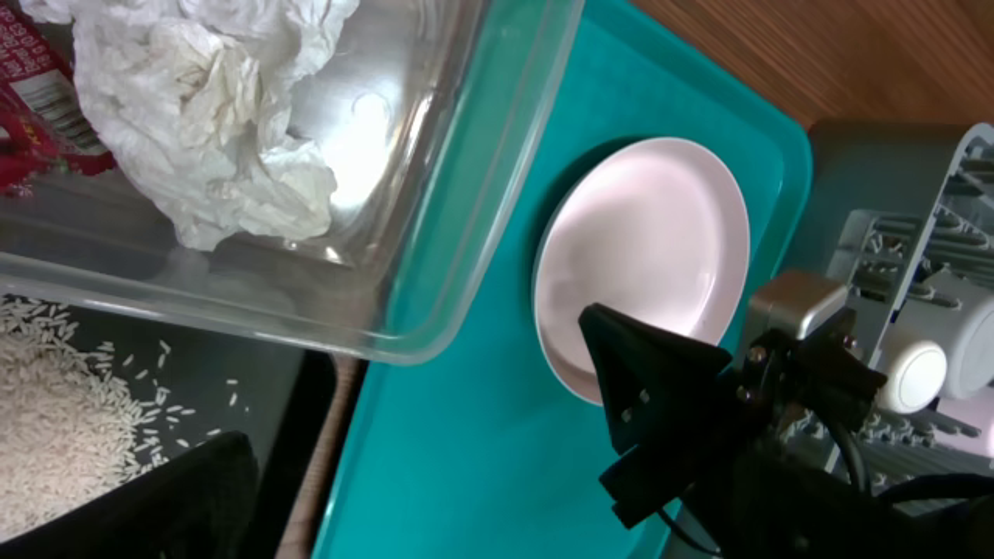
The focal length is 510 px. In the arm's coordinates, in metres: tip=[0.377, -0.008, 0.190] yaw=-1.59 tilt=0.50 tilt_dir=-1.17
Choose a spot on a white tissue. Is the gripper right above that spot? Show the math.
White tissue: pixel (191, 64)
Where the gripper would land: (328, 257)
Offset right in the picture ≈ -0.049 m
Offset up in the picture ≈ 0.084 m
Picture right, in the arm's axes = (cos(yaw), sin(yaw)) = (cos(-1.59), sin(-1.59)) = (-0.019, -1.000)
Picture up, in the arm's axes = (-sin(yaw), cos(yaw)) = (1.000, -0.019)
Move = offset right × picture right + offset up × picture up = -0.049 × (-0.019, -1.000) + 0.084 × (1.000, -0.019) = (0.085, 0.047) m
Target = tip + move = (0.377, -0.008) + (0.085, 0.047) = (0.462, 0.039) m
Length of the move = √(0.085² + 0.047²) = 0.097 m
Lined up (within 0.02 m)? 0.097 ≥ 0.02, so no
